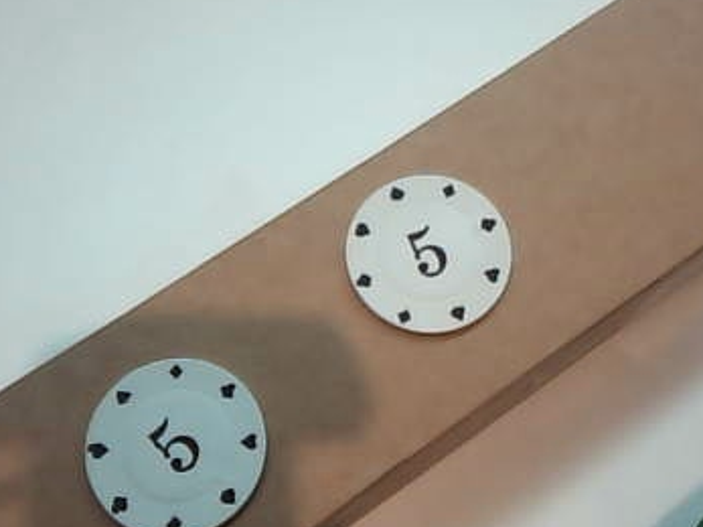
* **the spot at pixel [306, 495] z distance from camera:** 19.8 cm.
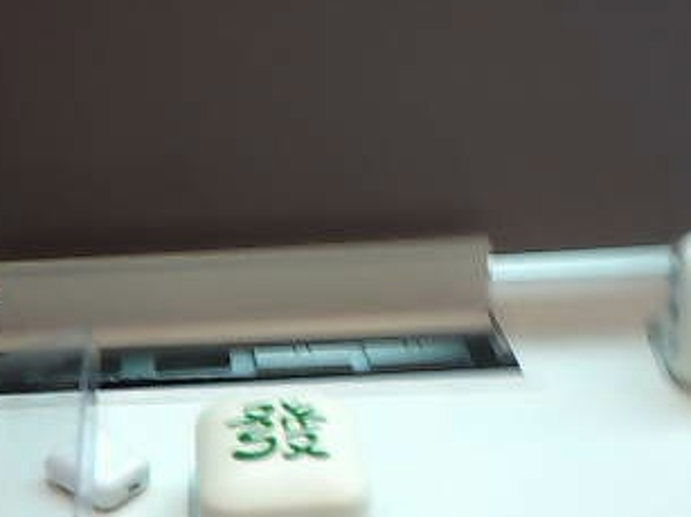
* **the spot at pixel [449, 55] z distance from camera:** 73.1 cm.
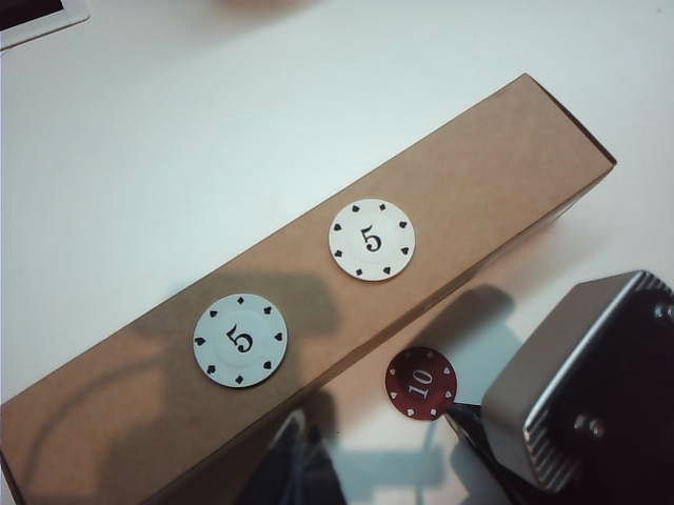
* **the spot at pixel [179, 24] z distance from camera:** 32.5 cm.
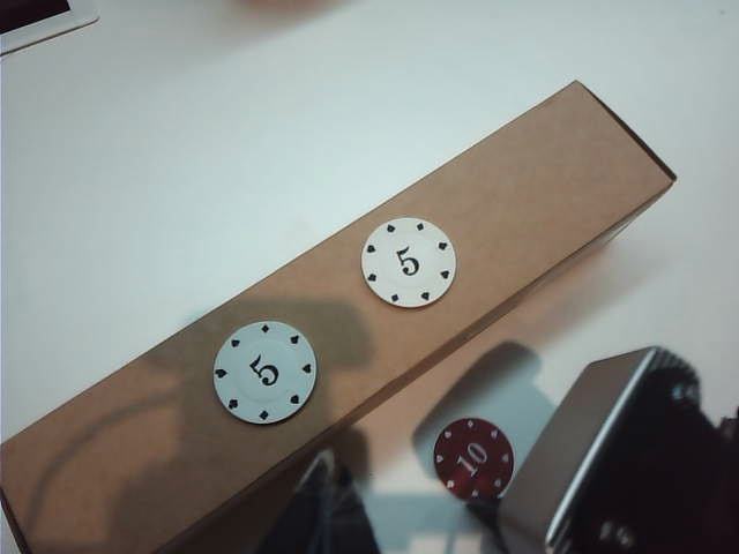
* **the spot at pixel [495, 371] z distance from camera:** 27.0 cm.
